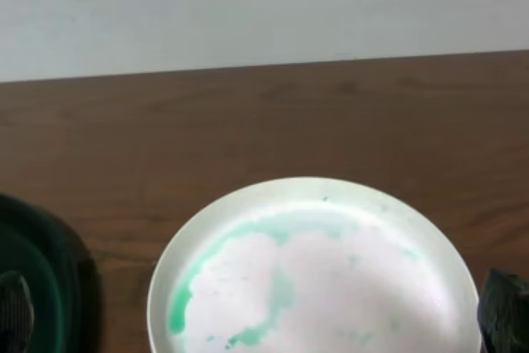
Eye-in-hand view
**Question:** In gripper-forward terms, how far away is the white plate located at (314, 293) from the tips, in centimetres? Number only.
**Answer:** 14.8

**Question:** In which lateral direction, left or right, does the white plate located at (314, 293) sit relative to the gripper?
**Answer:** right

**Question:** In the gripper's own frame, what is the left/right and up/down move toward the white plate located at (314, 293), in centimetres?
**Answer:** right by 4.1, down by 13.2

